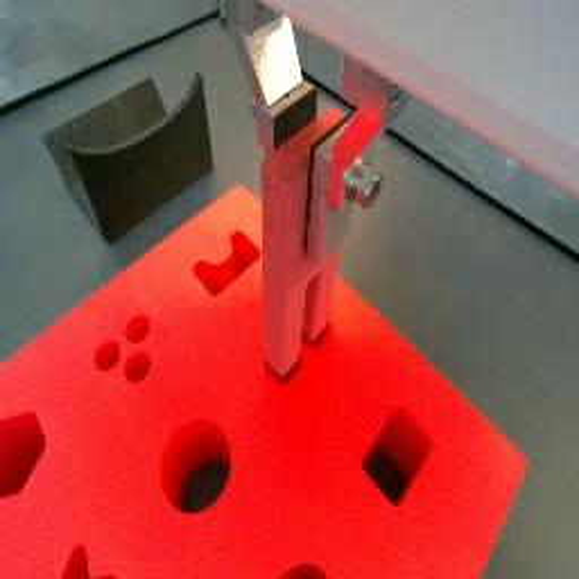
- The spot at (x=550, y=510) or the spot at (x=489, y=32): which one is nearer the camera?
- The spot at (x=489, y=32).
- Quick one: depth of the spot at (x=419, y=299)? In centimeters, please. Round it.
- About 29 centimetres.
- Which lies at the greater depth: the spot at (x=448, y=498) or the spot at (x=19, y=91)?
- The spot at (x=19, y=91).
